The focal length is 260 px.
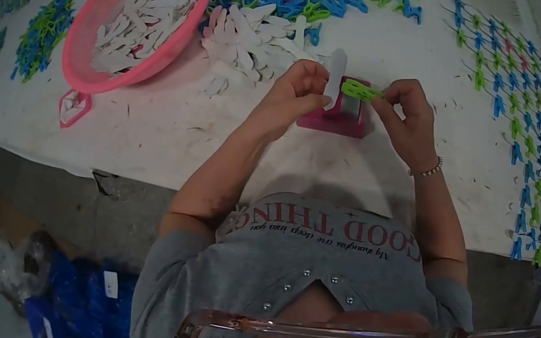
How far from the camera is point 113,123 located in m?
0.467

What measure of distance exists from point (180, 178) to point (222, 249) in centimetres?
22.3

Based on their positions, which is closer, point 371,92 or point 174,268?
point 174,268

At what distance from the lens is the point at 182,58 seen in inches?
18.01

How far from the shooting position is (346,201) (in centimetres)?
41.5

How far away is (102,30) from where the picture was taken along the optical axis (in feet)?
1.458

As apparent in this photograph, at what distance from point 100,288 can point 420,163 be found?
1.398 metres

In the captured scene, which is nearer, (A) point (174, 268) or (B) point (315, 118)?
(A) point (174, 268)

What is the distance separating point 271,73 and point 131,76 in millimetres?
246

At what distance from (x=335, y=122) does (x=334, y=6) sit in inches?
10.25

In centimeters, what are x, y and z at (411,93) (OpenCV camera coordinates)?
(15.9, -9.0, 25.4)

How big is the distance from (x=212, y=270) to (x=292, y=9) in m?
0.467

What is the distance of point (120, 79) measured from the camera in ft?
1.213

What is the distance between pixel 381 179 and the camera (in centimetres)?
42.0

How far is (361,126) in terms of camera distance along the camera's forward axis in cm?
40.3

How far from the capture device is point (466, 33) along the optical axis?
0.415 meters

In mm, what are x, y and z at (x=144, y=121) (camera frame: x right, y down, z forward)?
(-250, -96, 459)

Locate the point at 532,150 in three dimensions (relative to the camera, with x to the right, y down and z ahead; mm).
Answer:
(622, -65, 370)

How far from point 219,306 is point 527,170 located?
67.9cm

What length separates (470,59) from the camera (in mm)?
412
